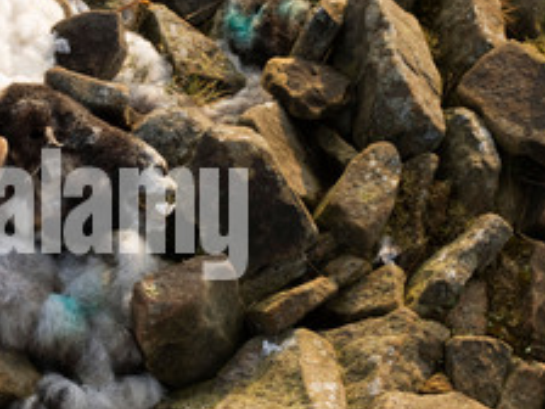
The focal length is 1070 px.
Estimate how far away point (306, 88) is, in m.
4.508
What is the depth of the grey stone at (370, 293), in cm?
400.4
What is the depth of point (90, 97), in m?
4.332
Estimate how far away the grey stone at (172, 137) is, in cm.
429.5
